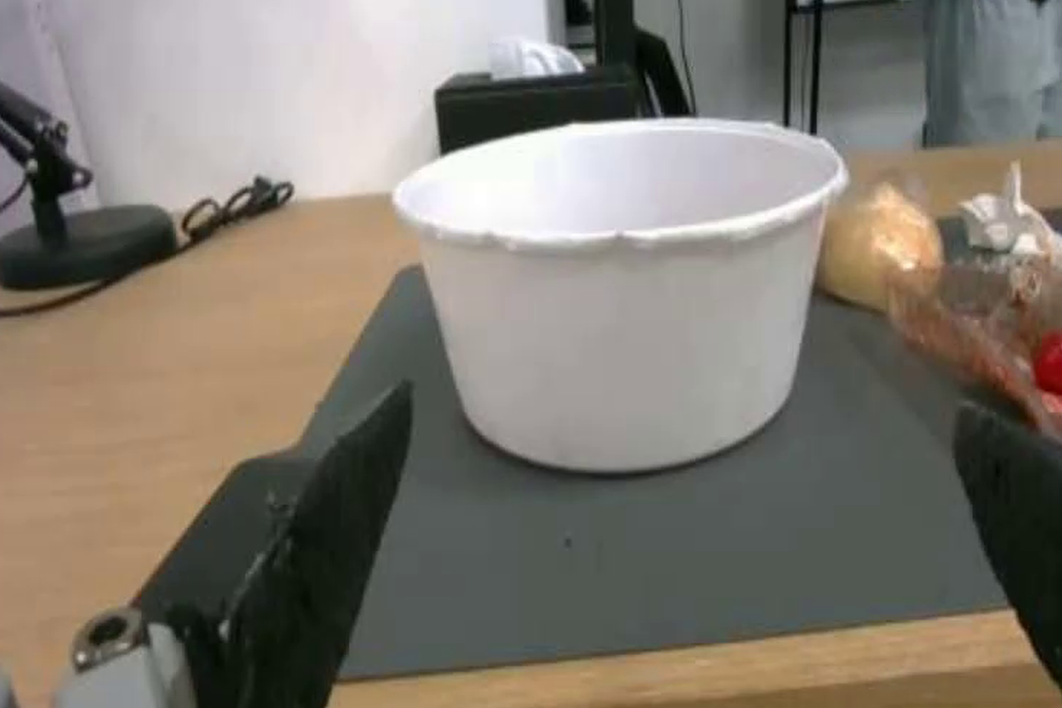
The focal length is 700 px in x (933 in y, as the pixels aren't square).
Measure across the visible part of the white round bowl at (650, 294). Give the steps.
Physical span ≈ 18.1 cm
Edge pixels: (437, 310), (811, 283)
Span in pixels = √((811 − 437)² + (310 − 283)²) = 375 px
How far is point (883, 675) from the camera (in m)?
0.248
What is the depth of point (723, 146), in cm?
45.0
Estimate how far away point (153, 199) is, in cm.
82.6
